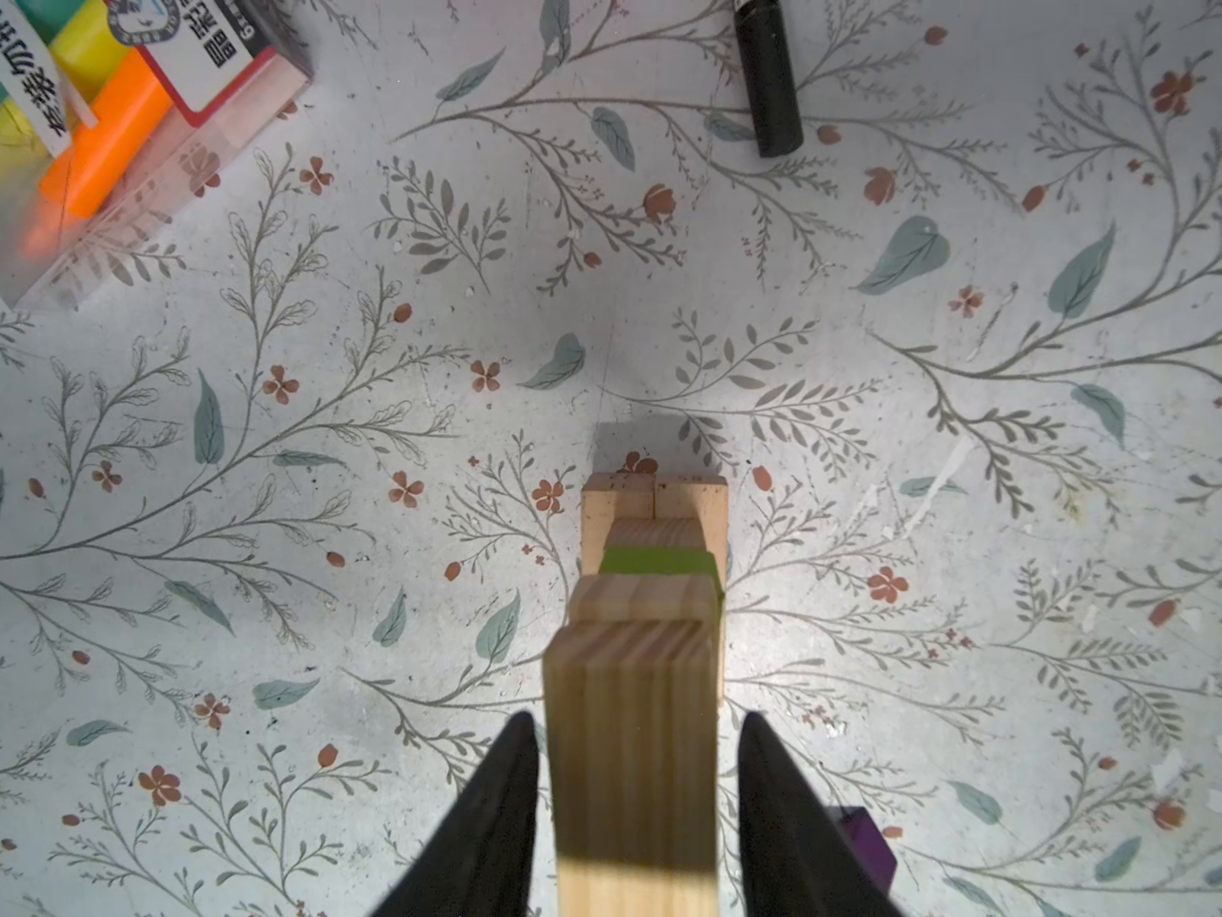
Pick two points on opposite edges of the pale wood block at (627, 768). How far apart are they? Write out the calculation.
Physical span ≈ 2.7 cm
Edges: (550, 768), (716, 768)
Span in pixels = 716 − 550 = 166 px
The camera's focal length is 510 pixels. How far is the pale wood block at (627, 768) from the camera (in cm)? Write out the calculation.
Distance = focal length × physical span / span in pixels = 510 × 2.7 / 166 = 8.3 cm
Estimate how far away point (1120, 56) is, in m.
0.17
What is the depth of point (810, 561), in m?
0.20
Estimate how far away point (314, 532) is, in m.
0.21
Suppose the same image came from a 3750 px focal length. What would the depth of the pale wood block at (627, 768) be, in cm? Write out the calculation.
Distance = focal length × physical span / span in pixels = 3750 × 2.7 / 166 = 61.0 cm
